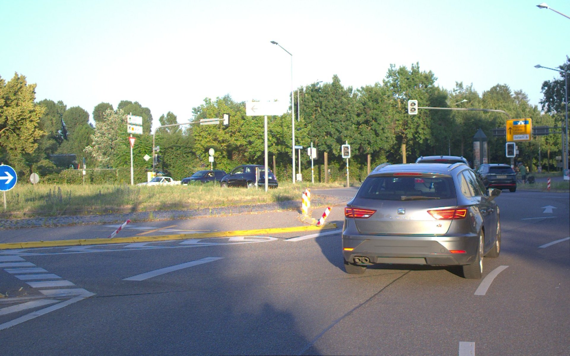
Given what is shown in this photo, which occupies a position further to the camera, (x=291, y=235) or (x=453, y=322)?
(x=291, y=235)

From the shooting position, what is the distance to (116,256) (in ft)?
49.0

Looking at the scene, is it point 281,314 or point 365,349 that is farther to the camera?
point 281,314

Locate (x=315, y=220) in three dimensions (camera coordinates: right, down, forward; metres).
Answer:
(0.72, 1.00, 22.48)

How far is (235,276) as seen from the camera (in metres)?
12.7

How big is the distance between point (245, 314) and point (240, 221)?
1239cm

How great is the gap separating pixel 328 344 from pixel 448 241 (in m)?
3.57

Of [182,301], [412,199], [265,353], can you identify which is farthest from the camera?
[412,199]

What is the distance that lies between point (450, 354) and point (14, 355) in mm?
3345

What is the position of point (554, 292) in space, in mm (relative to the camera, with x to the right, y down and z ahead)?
(3153, 1361, 11811)

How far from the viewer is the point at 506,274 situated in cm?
1326

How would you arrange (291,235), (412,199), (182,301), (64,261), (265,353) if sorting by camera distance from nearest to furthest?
1. (265,353)
2. (182,301)
3. (412,199)
4. (64,261)
5. (291,235)

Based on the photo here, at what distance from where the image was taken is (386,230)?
11717 millimetres

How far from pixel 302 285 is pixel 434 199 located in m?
1.91

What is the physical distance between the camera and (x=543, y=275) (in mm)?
13179

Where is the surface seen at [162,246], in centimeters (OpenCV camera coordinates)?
(-194, 116, 1640)

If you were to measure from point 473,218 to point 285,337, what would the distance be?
388 centimetres

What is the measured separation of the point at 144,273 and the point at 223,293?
194cm

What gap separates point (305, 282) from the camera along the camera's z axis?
12314 millimetres

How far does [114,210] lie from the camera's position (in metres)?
24.0

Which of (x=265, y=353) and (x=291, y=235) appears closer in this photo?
(x=265, y=353)

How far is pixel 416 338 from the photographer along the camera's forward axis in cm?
860

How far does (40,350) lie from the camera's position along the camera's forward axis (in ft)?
25.6
